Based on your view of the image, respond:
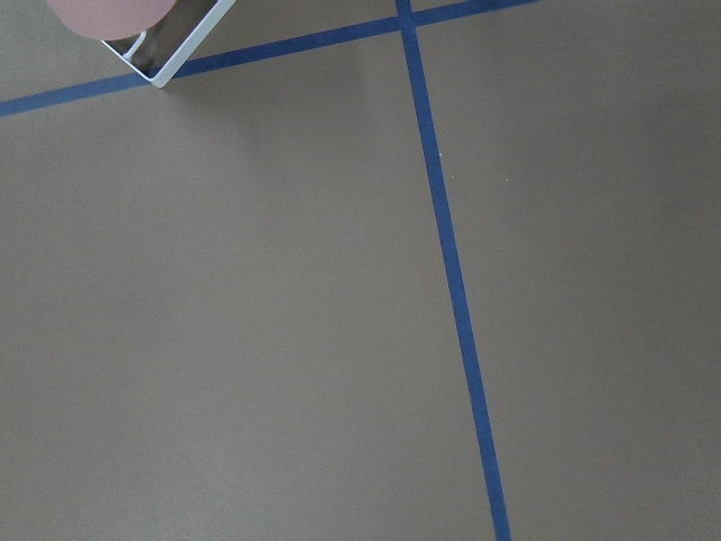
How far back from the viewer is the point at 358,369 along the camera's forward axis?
354 millimetres

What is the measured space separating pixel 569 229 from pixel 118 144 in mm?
308

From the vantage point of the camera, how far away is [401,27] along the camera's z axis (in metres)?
0.35

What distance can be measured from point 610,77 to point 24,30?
1.300ft

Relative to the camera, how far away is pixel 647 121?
0.34 meters

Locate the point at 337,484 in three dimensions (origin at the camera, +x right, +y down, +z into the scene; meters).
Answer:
(-0.016, 0.143, 0.357)

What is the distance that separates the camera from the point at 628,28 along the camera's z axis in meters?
0.34

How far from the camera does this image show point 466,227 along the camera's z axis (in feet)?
1.14

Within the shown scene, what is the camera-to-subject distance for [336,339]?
1.163ft

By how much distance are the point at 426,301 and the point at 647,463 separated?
18.2 centimetres

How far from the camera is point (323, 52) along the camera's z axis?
13.74 inches

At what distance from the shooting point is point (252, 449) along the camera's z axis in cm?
35.9

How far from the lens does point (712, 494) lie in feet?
1.13

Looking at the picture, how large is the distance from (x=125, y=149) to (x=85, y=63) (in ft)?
0.21

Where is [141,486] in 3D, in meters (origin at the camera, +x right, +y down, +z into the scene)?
(-0.152, 0.148, 0.363)

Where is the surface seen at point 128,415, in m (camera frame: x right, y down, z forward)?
(-0.160, 0.098, 0.362)

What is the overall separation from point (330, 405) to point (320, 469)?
1.76 inches

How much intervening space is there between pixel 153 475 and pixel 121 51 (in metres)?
0.29
